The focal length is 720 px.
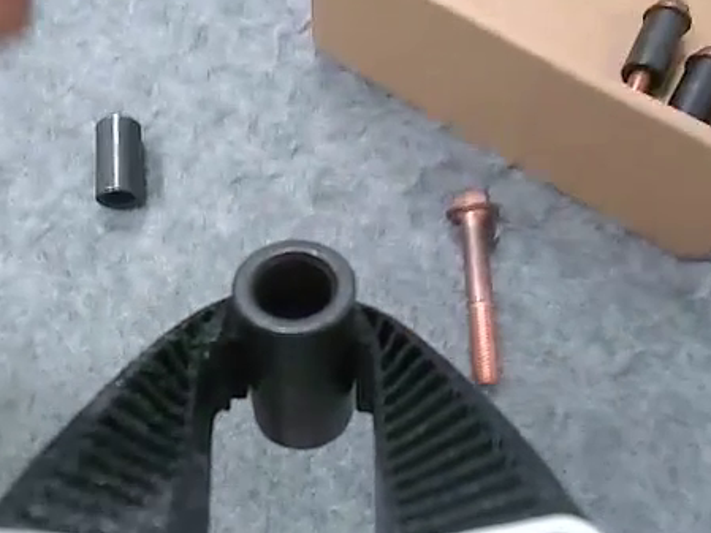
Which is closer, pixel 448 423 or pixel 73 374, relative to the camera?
pixel 448 423

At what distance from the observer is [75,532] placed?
82 millimetres

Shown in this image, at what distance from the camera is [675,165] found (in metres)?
0.239

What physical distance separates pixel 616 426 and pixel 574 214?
81mm

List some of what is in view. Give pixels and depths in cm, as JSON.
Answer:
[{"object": "black sleeve", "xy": [296, 336], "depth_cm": 11.2}]

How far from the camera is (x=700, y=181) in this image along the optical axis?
0.238 metres

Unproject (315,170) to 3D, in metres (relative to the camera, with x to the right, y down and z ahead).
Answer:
(-0.016, -0.039, 0.288)

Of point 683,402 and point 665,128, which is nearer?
point 665,128

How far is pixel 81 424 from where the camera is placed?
0.099m

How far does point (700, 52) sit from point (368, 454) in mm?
212

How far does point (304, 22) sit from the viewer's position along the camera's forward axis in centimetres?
31.6

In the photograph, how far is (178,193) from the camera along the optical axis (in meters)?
0.283

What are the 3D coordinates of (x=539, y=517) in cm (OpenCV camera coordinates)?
(2.2, 3.0, 8.8)

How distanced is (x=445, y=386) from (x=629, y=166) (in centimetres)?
17.2

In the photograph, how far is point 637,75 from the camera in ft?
0.985

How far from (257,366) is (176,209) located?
0.173 meters

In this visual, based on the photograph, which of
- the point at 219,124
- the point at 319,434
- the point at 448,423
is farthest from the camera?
the point at 219,124

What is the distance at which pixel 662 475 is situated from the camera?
0.818 ft
